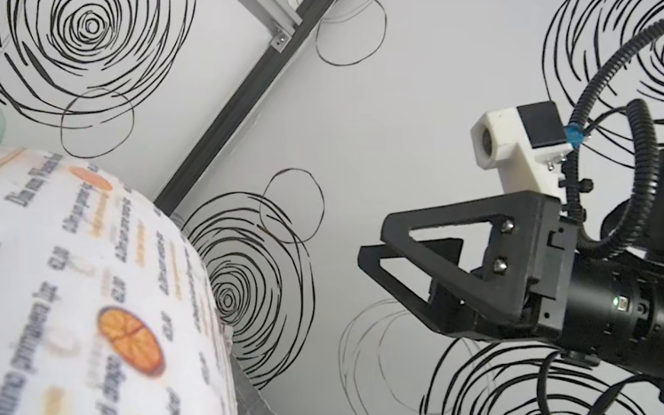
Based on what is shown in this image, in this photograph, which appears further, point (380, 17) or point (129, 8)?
point (380, 17)

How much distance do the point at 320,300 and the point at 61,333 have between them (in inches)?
29.07

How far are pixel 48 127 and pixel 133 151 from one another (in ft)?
0.53

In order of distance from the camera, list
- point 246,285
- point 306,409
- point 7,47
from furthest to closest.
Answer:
1. point 246,285
2. point 306,409
3. point 7,47

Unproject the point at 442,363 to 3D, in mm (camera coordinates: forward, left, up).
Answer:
(724, -140, -198)

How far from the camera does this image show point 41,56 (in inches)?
23.31

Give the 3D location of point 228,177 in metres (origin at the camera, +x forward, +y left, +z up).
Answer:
(0.898, 0.192, 0.050)

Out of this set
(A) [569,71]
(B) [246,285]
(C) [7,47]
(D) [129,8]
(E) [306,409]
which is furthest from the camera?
(B) [246,285]

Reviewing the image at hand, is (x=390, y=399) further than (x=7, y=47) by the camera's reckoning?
Yes

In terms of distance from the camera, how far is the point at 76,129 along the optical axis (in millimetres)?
691

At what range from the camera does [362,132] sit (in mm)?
810

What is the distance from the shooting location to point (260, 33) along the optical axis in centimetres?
84.0

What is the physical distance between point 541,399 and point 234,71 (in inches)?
24.55

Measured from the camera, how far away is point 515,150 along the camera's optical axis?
1.169 ft

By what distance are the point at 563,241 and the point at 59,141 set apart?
2.132 feet

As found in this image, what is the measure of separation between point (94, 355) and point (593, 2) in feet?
2.54

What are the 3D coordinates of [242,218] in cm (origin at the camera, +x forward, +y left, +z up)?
(87.4, 16.1, -1.9)

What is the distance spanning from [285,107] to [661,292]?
2.086 ft

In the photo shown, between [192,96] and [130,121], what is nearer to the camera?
[130,121]

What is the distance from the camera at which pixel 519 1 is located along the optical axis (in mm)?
749

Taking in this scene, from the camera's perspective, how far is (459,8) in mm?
779

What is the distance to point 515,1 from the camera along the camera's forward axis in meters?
0.75

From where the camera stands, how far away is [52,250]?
0.291 ft
